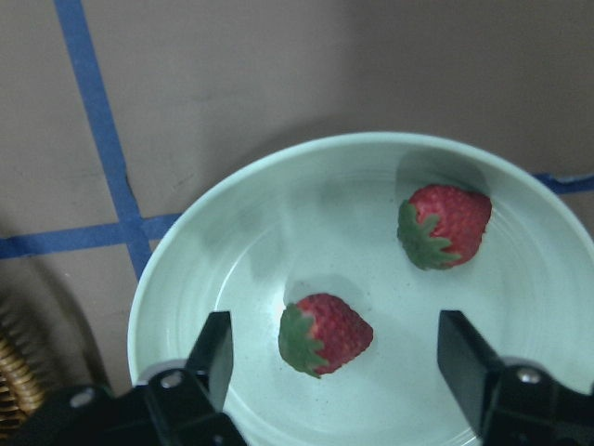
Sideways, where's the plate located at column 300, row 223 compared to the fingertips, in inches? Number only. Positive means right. -0.5
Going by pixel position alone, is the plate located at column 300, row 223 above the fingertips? yes
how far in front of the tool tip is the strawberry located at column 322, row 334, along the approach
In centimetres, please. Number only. 0.8
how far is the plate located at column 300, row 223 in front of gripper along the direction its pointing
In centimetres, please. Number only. 2.4
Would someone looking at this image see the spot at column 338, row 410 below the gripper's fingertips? yes
